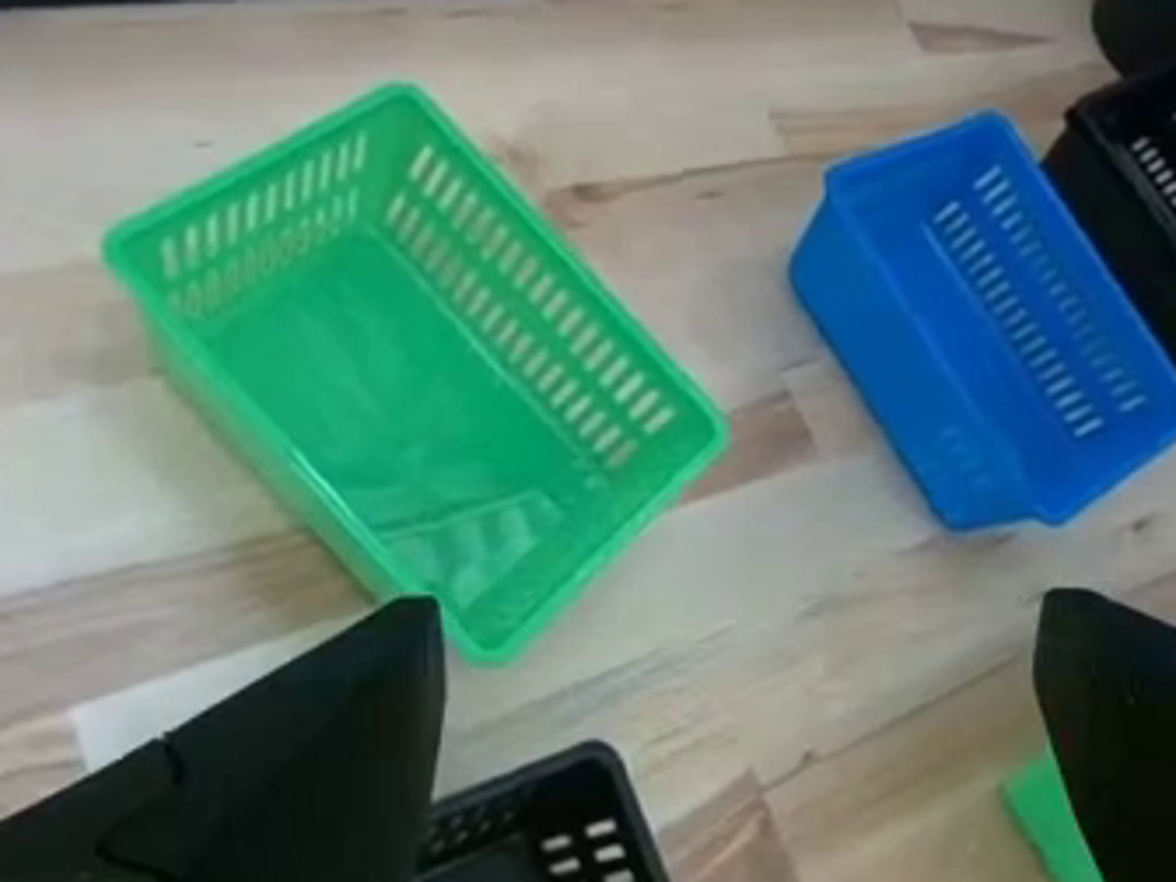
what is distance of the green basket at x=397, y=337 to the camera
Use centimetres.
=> 37.7 cm
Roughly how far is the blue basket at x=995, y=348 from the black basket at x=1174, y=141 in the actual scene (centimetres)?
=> 16.2 cm
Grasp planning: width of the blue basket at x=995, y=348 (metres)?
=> 0.158 m
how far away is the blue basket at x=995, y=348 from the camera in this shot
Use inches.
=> 19.6 in
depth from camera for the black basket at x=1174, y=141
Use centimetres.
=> 55.5 cm
